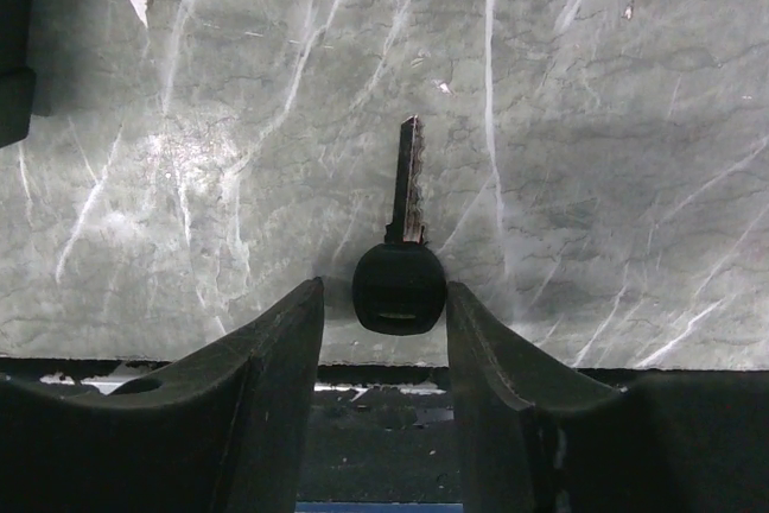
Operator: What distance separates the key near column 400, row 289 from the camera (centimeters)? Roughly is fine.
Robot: 15
